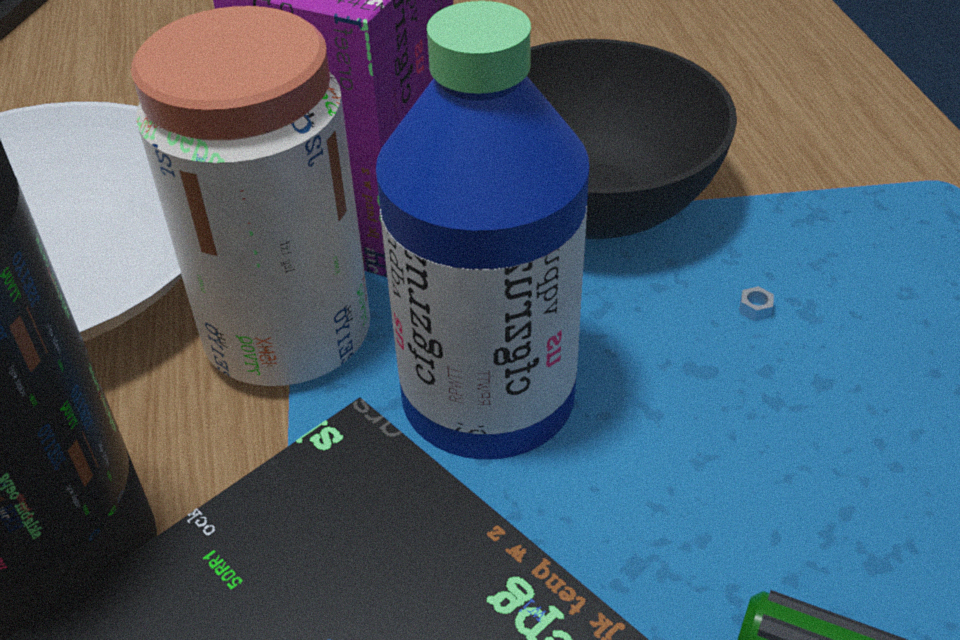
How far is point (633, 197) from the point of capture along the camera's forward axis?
42.6 centimetres

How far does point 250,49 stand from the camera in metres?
0.348

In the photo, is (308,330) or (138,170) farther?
(138,170)

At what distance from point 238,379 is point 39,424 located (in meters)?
0.128

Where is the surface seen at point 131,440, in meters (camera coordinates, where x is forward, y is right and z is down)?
(0.405, -0.134, 0.046)

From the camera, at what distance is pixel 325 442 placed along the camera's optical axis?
0.369 m

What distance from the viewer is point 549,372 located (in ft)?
1.213

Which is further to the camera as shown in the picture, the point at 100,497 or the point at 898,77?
the point at 898,77

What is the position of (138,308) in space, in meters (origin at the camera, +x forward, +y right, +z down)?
(0.413, -0.134, -0.005)

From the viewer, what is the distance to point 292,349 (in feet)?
1.310

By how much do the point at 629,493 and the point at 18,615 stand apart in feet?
0.673

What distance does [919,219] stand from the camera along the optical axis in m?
0.485

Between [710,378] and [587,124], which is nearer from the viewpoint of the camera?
[710,378]

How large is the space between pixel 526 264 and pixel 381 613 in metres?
0.116

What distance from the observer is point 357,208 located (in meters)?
0.442

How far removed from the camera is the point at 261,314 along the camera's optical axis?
1.262 ft

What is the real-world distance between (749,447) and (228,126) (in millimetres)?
218
